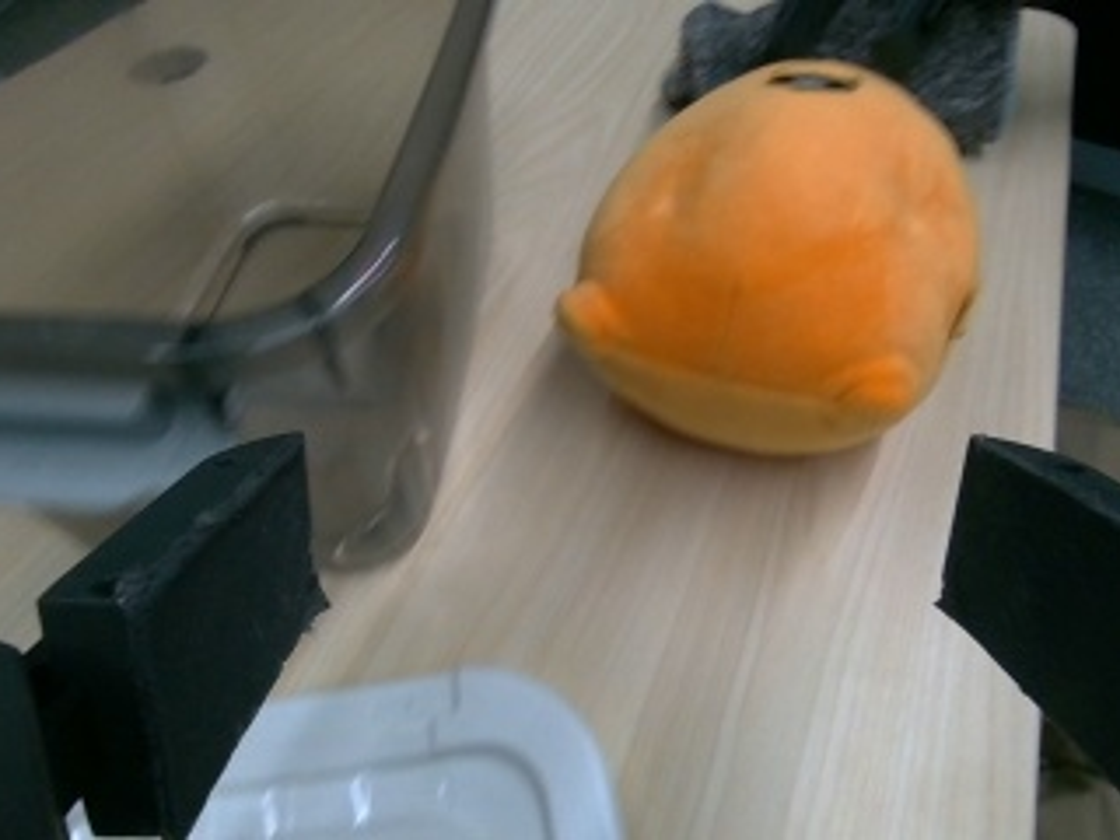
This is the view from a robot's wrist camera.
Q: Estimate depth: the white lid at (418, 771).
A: ~20.6 centimetres.
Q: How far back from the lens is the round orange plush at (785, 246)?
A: ~20.9 centimetres.
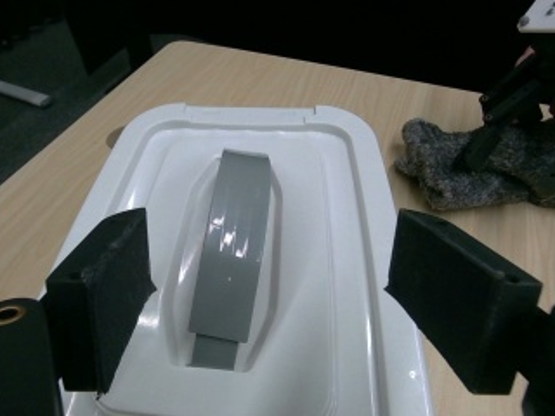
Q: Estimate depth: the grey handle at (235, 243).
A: ~15.3 centimetres.
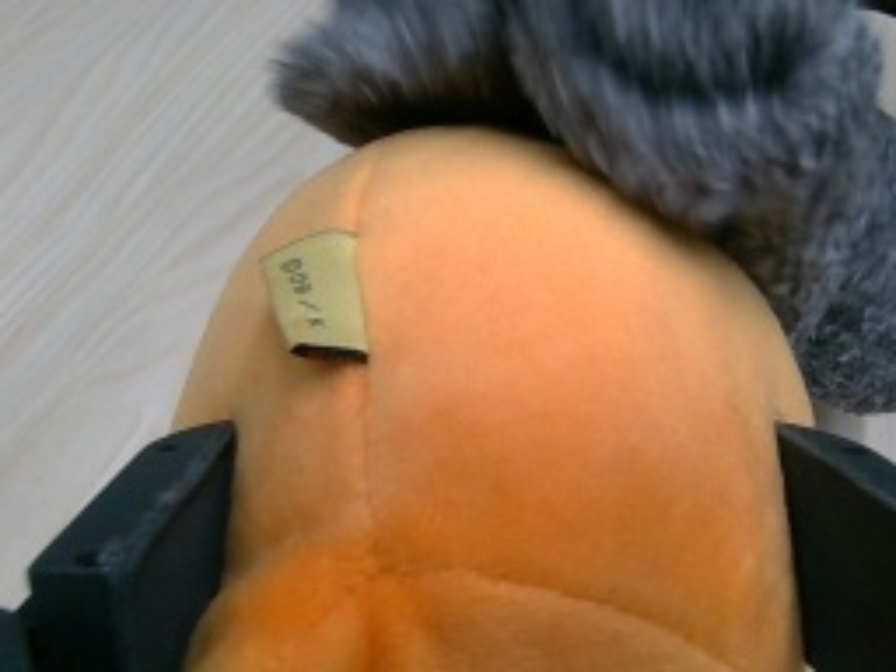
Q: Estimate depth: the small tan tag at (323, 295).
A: ~8.3 centimetres.
